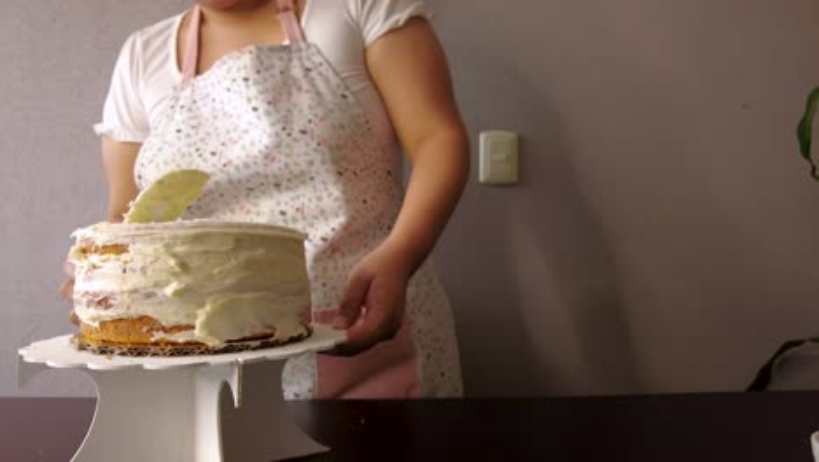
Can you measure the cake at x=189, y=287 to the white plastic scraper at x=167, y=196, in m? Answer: About 0.12 meters.
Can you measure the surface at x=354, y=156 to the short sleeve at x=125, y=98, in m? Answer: About 0.43 meters.
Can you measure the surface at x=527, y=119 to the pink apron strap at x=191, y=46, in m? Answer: About 0.69 meters.
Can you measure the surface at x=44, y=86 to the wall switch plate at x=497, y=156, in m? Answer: About 0.85 meters.
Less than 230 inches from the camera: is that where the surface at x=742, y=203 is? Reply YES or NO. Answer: YES.
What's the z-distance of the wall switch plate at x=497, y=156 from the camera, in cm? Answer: About 234 centimeters.
